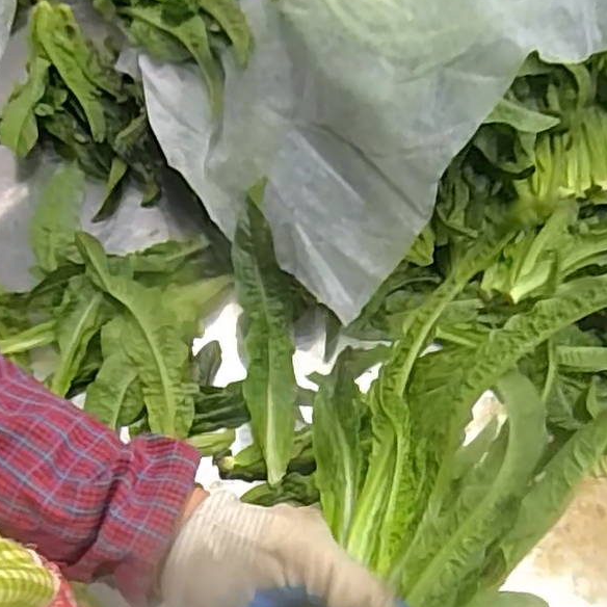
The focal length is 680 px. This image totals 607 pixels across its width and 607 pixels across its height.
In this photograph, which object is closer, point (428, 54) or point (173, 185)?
point (428, 54)

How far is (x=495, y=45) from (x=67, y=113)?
16.67 inches

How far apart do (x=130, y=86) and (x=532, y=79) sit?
1.231ft

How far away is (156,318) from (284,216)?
0.136m

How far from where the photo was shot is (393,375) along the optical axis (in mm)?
389

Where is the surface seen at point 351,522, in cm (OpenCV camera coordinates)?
(2.6, 11.8, 34.9)

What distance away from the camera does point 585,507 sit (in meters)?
0.571

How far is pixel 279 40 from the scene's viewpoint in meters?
0.571

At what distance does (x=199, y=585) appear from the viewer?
32.3 centimetres

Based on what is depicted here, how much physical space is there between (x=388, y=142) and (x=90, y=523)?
0.339 metres

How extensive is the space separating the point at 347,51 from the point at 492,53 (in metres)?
0.102

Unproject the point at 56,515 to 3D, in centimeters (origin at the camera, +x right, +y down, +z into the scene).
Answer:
(-12.1, 10.3, 31.1)

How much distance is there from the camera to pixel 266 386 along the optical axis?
551 mm

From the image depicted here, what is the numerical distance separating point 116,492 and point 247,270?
0.296 m

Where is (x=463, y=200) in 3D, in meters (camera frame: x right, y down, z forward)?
(0.131, -0.080, 0.601)

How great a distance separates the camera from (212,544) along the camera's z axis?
1.053 feet

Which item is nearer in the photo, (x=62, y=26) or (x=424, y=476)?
(x=424, y=476)

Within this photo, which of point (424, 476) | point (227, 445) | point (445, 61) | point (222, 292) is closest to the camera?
point (424, 476)

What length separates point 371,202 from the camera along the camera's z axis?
551mm

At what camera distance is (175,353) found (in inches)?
22.40

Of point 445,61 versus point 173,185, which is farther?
point 173,185

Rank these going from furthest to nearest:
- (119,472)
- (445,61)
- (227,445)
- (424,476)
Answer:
(227,445) > (445,61) > (424,476) > (119,472)

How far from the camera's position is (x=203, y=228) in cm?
68.0
